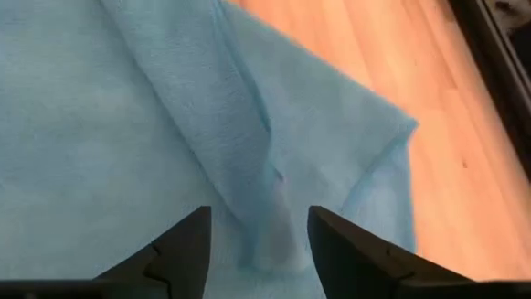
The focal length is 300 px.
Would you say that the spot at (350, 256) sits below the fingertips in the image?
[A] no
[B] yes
B
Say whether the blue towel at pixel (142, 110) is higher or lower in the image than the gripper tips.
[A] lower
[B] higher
B
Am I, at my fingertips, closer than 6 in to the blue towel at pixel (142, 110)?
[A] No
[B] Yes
B
